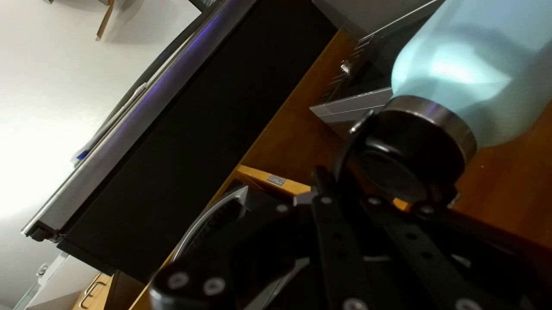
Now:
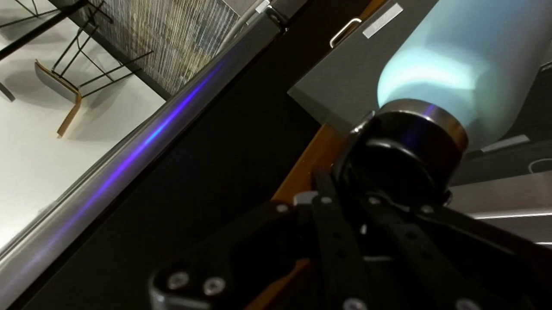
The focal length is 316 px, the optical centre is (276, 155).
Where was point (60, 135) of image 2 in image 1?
[99, 37]
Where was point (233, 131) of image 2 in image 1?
[267, 34]
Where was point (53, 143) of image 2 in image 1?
[93, 45]
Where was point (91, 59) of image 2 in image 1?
out of view
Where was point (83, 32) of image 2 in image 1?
out of view
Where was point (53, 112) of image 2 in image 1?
[87, 15]
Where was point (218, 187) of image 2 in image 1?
[256, 79]
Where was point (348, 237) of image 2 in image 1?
on the gripper
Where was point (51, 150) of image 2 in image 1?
[93, 52]
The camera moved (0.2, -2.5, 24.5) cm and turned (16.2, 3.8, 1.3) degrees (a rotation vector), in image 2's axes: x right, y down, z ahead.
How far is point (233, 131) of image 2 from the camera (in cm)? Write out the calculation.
In image 1: (267, 34)
Lens distortion: small
Corrected for the turn = (267, 34) rotated by (-16.2, -3.8, -1.3) degrees = (245, 129)
Disparity in x = 245 − 233 = 12 px
Pixels from centre = 245 − 276 = -31 px
Depth = (focal length × move right − pixels from centre × move ahead) / disparity = (316 × 0.2 − (-31) × 24.5) / 12 = (63.2 − (-759.5)) / 12 = 822.7 / 12 = 68.6 cm
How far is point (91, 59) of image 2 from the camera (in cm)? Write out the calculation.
In image 1: out of view, so can't triangulate
Estimated depth ≈ 282.4 cm
